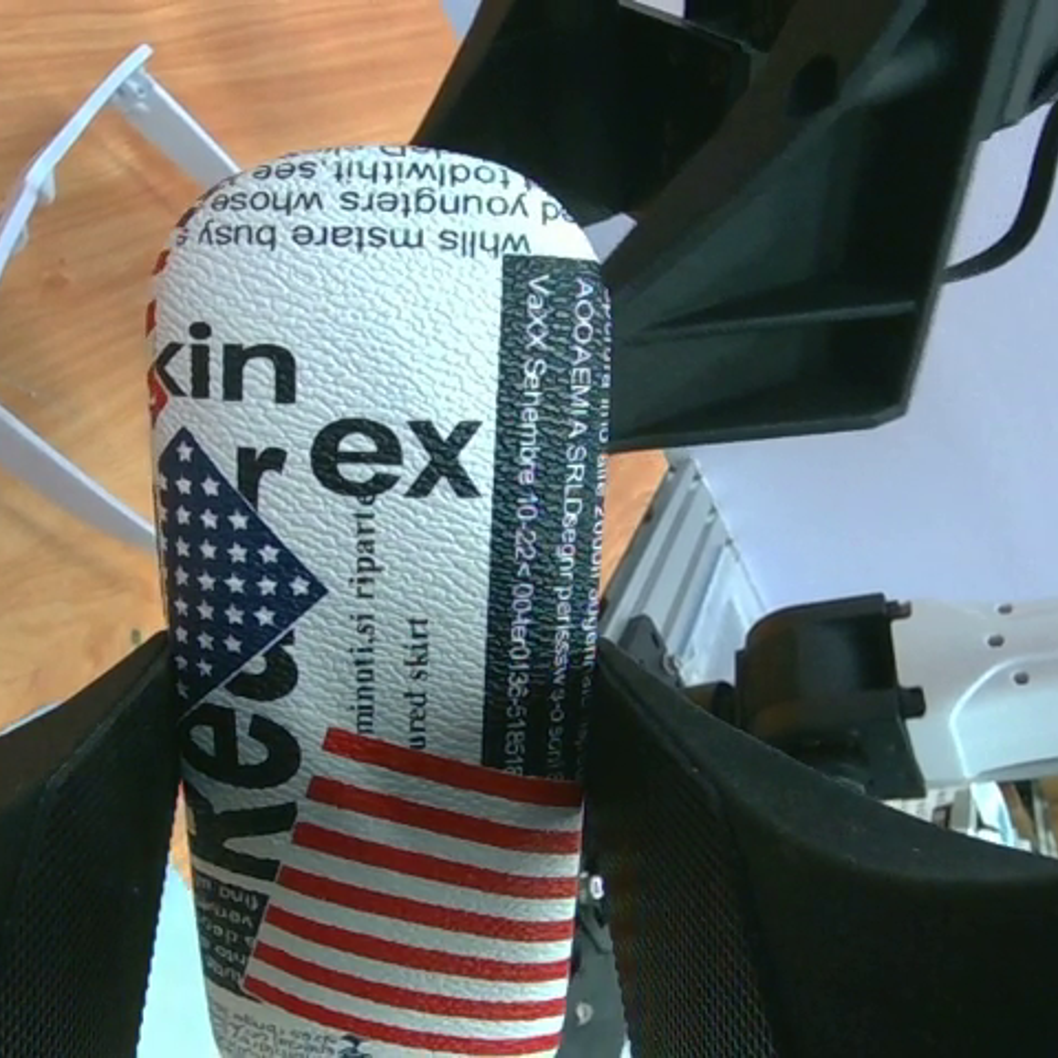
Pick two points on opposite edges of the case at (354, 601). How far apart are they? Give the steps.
Real span ≈ 5.7 cm
Edge pixels: (166, 601), (591, 601)
Span in pixels = 591 - 166 = 425 px
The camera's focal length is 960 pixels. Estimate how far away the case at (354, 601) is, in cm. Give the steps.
Distance from the camera = focal length * real span / span in pixels = 960 * 5.7 / 425 = 12.9 cm
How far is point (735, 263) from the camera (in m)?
0.160
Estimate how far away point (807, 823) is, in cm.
7.8
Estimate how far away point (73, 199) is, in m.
0.318
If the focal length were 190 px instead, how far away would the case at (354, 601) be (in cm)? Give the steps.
Distance from the camera = focal length * real span / span in pixels = 190 * 5.7 / 425 = 2.5 cm
